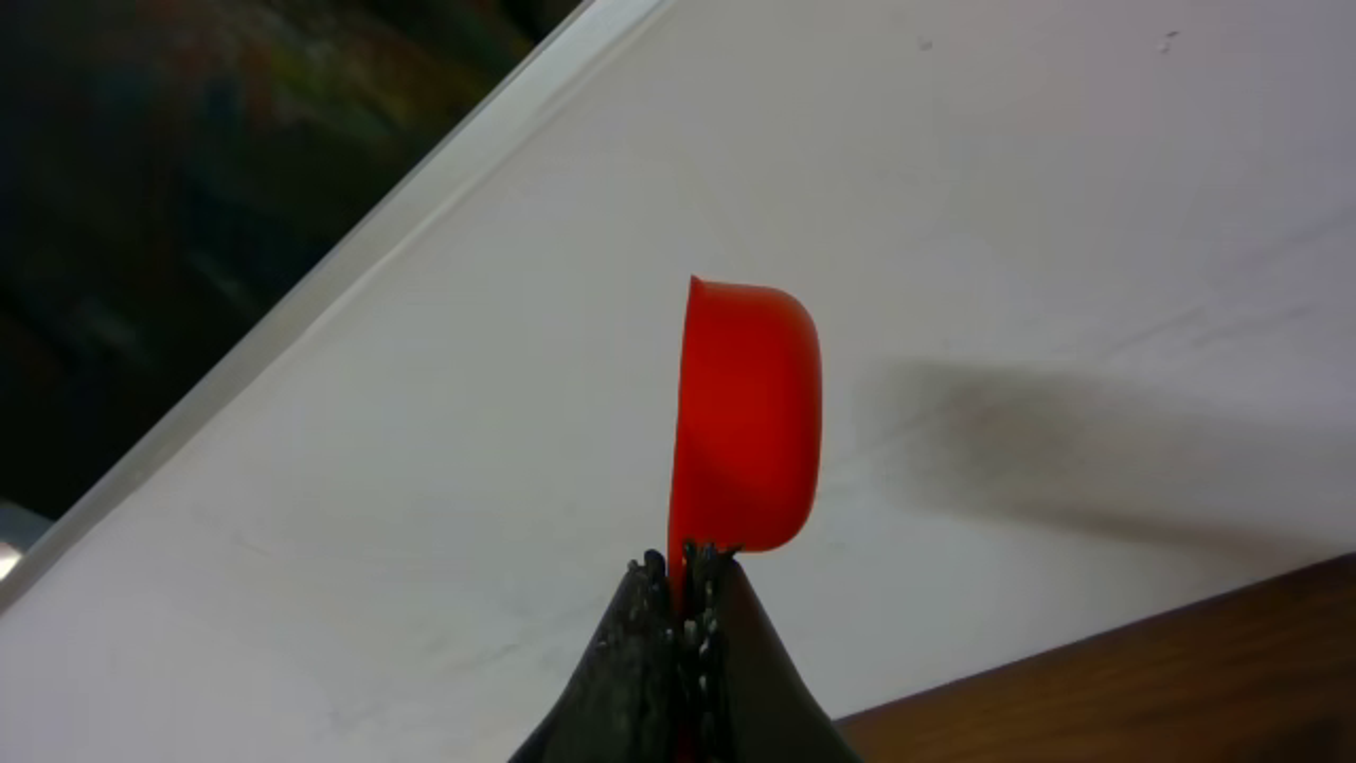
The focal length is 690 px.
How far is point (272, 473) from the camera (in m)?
0.396
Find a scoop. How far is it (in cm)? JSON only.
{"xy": [746, 448], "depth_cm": 10.5}
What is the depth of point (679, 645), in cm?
7.7
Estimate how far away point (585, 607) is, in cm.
39.9
